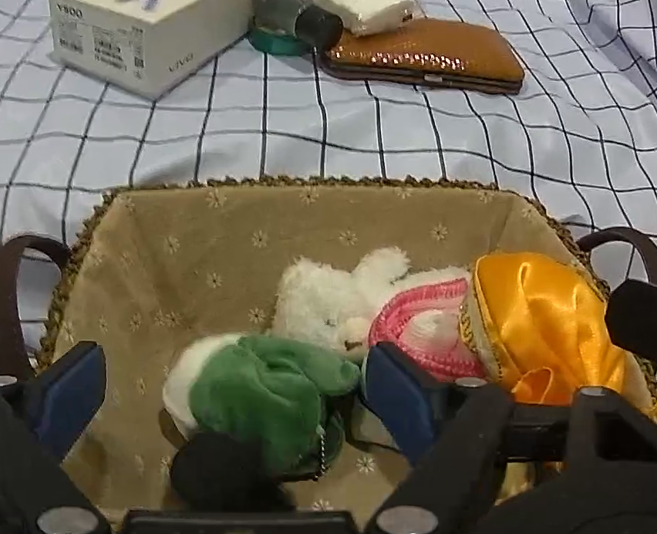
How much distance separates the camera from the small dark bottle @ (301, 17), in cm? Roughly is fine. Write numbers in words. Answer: thirty-five centimetres
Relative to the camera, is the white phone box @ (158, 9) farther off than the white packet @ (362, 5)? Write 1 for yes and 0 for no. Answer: 0
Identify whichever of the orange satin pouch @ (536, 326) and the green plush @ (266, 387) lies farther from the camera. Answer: the green plush
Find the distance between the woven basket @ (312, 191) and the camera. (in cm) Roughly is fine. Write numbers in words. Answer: twenty-nine centimetres
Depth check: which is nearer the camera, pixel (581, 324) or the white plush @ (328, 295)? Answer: pixel (581, 324)
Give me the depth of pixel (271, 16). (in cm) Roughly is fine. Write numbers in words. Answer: thirty-seven centimetres
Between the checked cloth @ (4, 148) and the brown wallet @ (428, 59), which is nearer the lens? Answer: the checked cloth
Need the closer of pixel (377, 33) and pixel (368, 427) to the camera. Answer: pixel (368, 427)
